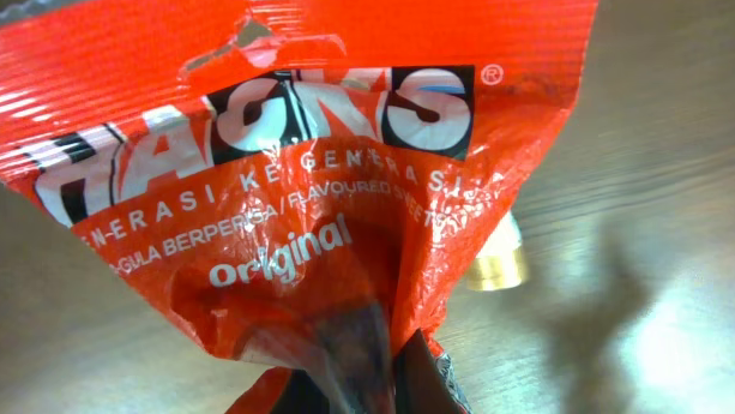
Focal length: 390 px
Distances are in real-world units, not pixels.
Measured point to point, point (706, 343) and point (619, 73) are 0.282 metres apart.
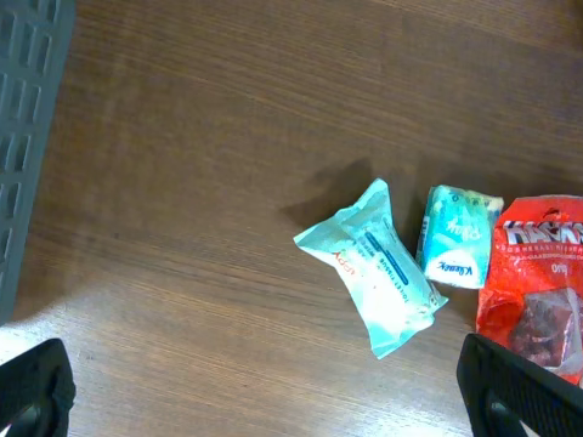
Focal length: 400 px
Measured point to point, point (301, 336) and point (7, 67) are 0.300 metres apart.
